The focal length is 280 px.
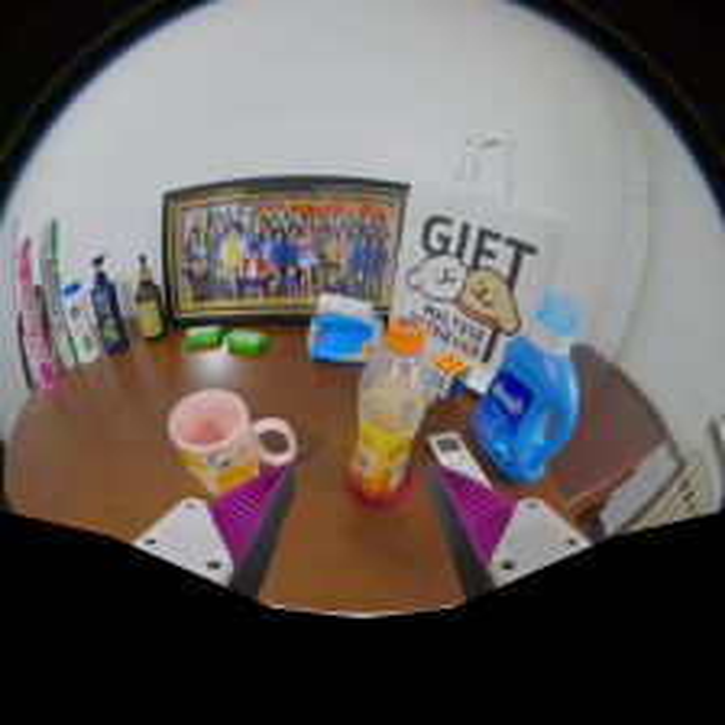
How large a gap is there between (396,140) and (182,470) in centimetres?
82.4

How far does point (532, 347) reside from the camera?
0.293 meters

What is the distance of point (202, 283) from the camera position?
586 mm

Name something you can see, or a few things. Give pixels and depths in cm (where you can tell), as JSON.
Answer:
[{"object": "wooden table", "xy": [98, 454]}, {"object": "bottle", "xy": [386, 432], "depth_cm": 23.9}]

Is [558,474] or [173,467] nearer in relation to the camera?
[173,467]

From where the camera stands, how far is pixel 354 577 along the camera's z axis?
0.735 ft

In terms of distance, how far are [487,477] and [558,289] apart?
33.69 inches

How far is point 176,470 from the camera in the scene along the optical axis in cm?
29.4

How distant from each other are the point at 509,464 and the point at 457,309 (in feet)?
0.918

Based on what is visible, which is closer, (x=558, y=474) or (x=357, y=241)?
(x=558, y=474)

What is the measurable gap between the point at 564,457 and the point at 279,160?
939mm

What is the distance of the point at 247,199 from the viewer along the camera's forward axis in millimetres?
531

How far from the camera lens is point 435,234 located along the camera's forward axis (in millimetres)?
468

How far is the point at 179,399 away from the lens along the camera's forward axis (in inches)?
16.04

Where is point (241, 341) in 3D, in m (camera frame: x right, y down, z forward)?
(-0.253, -0.040, 0.543)

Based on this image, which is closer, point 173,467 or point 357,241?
point 173,467

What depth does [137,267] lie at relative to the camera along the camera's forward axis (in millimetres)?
578

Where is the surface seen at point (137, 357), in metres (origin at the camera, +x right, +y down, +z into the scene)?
(-0.515, -0.007, 0.485)
